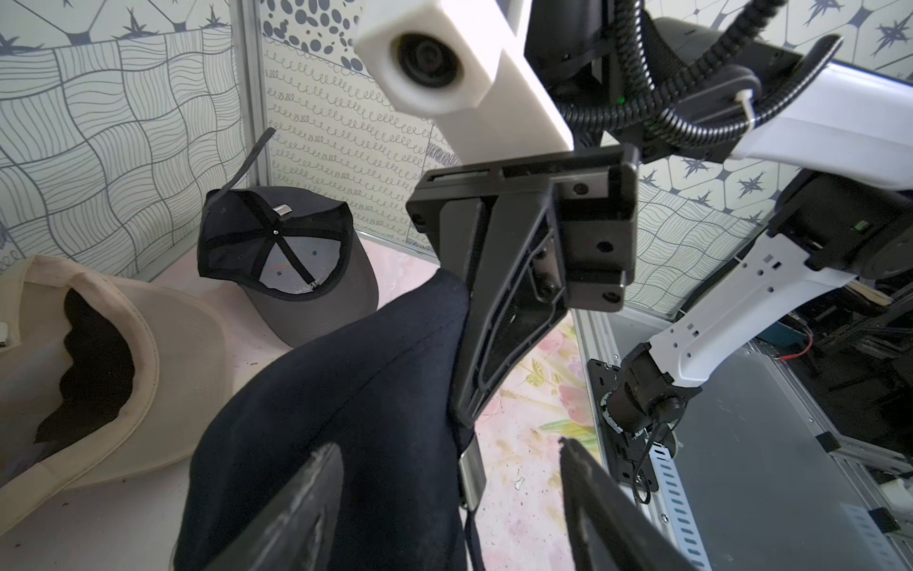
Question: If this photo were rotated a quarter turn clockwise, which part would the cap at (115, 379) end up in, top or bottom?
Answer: Top.

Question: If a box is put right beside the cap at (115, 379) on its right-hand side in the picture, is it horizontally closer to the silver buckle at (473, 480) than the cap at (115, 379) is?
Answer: Yes.

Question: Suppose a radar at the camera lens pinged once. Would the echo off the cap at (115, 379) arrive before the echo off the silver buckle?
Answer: No.

